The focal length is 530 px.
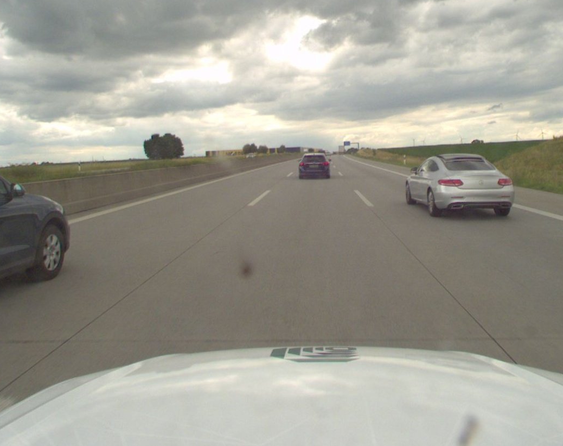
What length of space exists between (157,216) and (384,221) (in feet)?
18.1

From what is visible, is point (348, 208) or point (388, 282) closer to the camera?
point (388, 282)

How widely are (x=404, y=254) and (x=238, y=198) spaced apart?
10.7 m

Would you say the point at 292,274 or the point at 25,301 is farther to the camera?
the point at 292,274

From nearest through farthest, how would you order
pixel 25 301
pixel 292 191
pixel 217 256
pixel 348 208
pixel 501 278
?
1. pixel 25 301
2. pixel 501 278
3. pixel 217 256
4. pixel 348 208
5. pixel 292 191

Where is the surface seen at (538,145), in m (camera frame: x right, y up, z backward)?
(33.34, 9.83, -65.89)

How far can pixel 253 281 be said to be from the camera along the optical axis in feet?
21.1

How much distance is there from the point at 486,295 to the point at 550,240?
380 centimetres

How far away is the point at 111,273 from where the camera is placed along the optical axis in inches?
276

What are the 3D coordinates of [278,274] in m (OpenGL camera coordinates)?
(-0.03, -0.61, -6.64)

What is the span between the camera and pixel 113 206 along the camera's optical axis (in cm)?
1597

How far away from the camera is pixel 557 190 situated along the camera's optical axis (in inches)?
698

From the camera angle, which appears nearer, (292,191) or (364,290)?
(364,290)

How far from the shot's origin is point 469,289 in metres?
5.82

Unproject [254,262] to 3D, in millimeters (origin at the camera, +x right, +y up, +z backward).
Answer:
(-354, -513, -7420)

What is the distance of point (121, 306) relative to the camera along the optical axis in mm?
5575

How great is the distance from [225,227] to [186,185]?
14981 mm

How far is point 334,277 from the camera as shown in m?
6.44

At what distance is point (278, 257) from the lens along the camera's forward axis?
7.81 metres

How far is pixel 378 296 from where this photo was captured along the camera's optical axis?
563cm

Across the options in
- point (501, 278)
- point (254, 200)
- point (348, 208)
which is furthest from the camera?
point (254, 200)

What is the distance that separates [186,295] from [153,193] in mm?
15496

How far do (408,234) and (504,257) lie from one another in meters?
2.32
